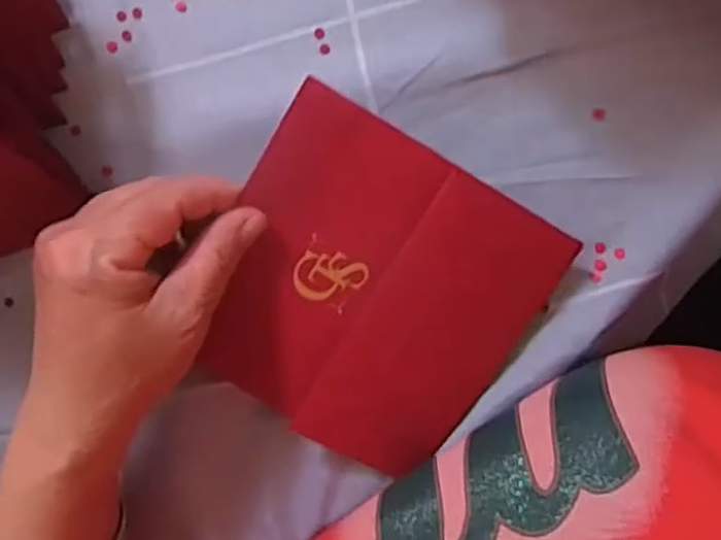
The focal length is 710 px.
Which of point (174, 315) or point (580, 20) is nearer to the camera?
point (174, 315)

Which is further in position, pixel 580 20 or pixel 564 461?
pixel 580 20

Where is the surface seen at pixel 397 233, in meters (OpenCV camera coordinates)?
(0.016, -0.016, 0.303)

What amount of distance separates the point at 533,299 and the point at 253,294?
12.4 cm

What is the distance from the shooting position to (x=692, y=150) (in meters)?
0.32

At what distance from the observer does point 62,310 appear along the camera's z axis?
0.854ft

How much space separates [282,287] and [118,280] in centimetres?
7.7

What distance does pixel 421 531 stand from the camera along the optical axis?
29.2 centimetres

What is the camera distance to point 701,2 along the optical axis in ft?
1.03

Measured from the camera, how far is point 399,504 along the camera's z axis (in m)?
0.31

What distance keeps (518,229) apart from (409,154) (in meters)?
0.06

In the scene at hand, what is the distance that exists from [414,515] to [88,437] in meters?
0.14

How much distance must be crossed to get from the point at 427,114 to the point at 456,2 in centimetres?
5.1

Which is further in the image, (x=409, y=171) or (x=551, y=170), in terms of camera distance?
(x=551, y=170)

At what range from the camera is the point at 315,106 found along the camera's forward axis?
0.940 feet

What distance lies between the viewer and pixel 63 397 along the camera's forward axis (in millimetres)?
268

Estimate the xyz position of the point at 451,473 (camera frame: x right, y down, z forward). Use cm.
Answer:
(3.9, 8.6, 30.2)

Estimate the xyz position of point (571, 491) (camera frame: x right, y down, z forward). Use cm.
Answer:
(8.1, 8.5, 27.3)

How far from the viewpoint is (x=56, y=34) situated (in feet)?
1.12

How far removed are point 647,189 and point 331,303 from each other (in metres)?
0.15

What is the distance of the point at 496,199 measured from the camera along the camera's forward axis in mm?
298
